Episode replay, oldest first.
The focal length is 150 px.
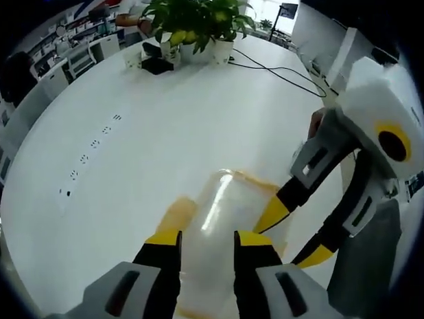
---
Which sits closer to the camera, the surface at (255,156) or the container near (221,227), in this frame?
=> The container near (221,227)
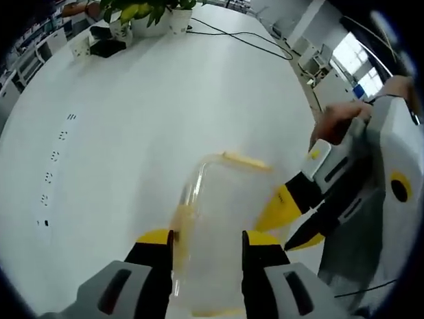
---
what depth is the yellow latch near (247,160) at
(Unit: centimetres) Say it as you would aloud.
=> Twenty-four centimetres
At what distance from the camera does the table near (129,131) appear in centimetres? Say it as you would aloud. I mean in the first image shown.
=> Twenty-seven centimetres
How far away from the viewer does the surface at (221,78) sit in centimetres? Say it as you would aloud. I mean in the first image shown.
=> Forty-two centimetres
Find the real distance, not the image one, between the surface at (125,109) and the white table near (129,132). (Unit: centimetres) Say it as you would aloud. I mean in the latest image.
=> Five centimetres
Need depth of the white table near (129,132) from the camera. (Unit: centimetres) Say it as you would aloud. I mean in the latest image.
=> Twenty centimetres
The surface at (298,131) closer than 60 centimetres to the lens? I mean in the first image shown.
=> Yes
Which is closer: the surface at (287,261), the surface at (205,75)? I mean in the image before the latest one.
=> The surface at (287,261)
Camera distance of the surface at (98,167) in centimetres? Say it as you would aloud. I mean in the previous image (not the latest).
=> Twenty-two centimetres
